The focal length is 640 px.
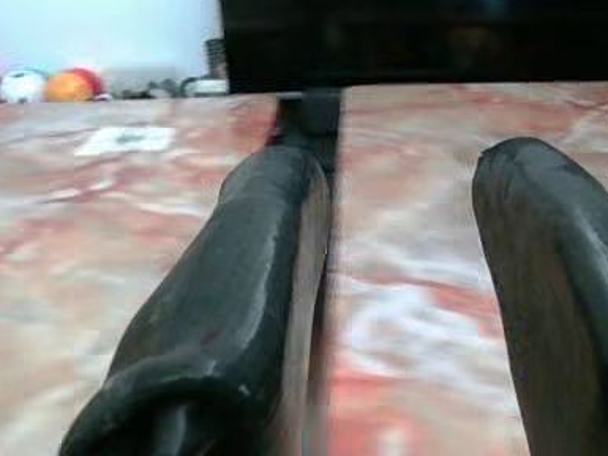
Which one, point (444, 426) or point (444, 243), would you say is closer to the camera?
point (444, 426)

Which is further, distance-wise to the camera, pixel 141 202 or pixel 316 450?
pixel 141 202

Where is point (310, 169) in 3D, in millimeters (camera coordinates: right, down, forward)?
(1, -8, 91)

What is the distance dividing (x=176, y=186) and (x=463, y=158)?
0.892 ft

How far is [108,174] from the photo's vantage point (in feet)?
2.100

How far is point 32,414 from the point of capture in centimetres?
32.5

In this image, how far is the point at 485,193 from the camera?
0.322ft

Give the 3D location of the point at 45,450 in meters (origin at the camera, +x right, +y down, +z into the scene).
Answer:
(-0.116, 0.101, 0.301)

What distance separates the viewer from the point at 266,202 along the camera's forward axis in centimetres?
7.4

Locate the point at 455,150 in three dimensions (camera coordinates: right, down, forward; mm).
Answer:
(151, -77, 618)

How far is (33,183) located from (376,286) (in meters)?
0.388

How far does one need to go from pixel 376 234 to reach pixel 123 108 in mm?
559

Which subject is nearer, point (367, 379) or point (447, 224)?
point (367, 379)

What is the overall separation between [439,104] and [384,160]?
235 millimetres

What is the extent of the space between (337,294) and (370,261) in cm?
4.6

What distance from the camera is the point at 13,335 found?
0.391 m

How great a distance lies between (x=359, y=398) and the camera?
30.0cm

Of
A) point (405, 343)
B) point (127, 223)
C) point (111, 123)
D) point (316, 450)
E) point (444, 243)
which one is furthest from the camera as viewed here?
point (111, 123)

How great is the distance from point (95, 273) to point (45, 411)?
0.143 metres

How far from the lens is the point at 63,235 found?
20.30 inches

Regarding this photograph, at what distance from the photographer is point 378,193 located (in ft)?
1.737

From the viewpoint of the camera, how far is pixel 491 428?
0.273 meters

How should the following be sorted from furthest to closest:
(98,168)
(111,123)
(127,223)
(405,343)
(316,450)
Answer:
(111,123)
(98,168)
(127,223)
(405,343)
(316,450)
